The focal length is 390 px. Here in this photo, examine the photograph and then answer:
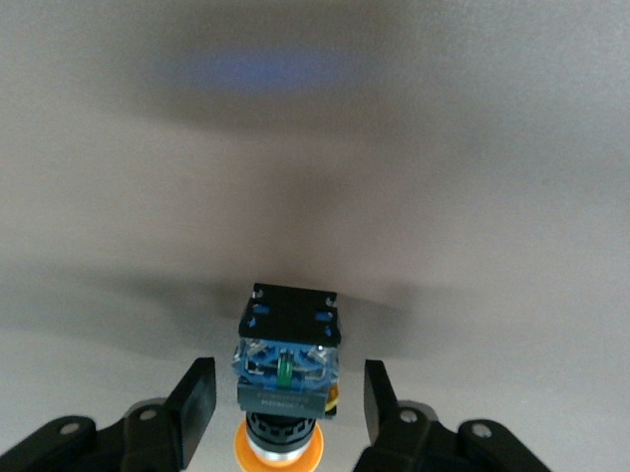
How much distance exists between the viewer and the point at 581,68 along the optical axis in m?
0.11

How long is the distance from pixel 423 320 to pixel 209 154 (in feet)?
0.34

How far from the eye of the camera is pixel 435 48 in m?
0.11

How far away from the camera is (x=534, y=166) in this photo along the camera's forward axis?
4.79 inches

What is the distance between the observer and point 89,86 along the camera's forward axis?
114 mm

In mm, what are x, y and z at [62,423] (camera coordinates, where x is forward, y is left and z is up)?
(107, 70, -52)

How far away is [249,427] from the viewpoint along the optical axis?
156 mm

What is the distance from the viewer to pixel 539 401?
18.0 cm

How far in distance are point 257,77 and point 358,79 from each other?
2.9 centimetres

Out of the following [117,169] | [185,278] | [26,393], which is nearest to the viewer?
[117,169]

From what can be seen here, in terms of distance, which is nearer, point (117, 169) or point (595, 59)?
point (595, 59)

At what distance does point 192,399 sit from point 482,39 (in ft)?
0.47

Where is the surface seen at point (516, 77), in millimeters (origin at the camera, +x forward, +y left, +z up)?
(108, -57, 45)

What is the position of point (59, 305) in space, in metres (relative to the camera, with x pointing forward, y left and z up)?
(0.159, 0.106, -0.029)

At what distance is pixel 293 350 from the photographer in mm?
129

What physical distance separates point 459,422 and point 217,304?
134 millimetres

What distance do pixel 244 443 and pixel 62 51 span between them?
0.517ft

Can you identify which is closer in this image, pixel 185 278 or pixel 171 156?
pixel 171 156

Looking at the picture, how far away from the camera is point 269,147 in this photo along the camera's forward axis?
122 millimetres

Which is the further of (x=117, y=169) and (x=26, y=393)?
(x=26, y=393)

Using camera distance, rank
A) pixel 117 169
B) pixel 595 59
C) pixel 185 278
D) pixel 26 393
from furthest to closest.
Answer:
pixel 26 393
pixel 185 278
pixel 117 169
pixel 595 59

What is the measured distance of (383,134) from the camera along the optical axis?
4.66 inches

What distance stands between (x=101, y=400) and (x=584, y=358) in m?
0.23
